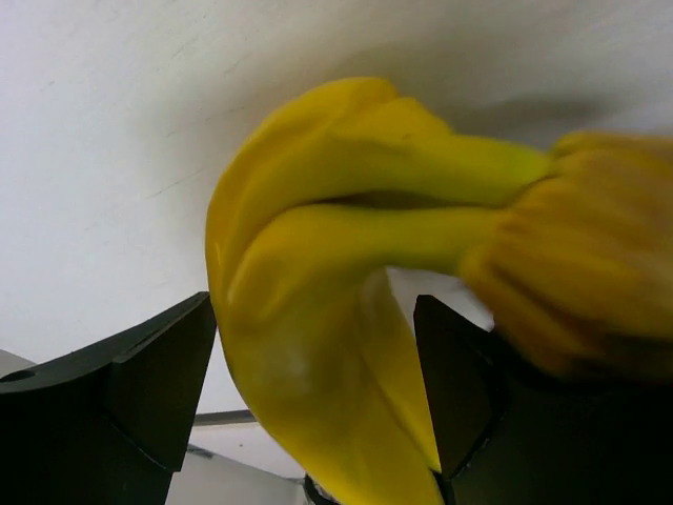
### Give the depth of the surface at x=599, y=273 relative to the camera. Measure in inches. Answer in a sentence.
In this image, the depth of the surface at x=599, y=273 is roughly 3in.

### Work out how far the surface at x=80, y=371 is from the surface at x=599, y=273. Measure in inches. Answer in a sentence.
Measured point to point, the surface at x=80, y=371 and the surface at x=599, y=273 are 4in apart.

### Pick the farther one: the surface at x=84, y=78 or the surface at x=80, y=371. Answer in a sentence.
Of the surface at x=84, y=78 and the surface at x=80, y=371, the more distant from the viewpoint is the surface at x=84, y=78.

